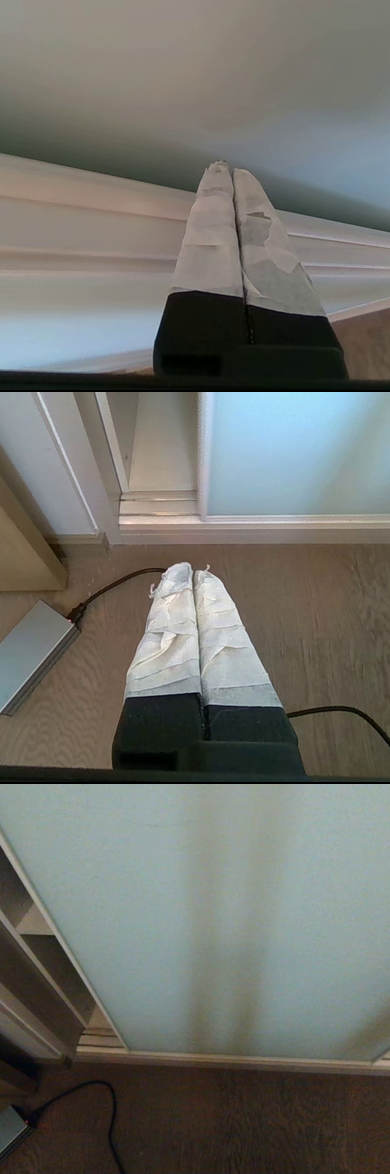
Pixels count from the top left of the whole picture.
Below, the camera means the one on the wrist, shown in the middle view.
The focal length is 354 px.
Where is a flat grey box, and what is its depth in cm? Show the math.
Position in the image: (22, 657)
Edges: (2, 640), (45, 676)
Apparent span = √((45 - 2)² + (676 - 640)²) = 56 px
True span ≈ 11.0 cm
Distance = focal length × true span / apparent span = 354 × 11.0 / 56 = 69.5 cm
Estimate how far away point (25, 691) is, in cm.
67.0
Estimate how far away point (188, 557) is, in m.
0.80
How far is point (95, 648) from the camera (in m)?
0.73
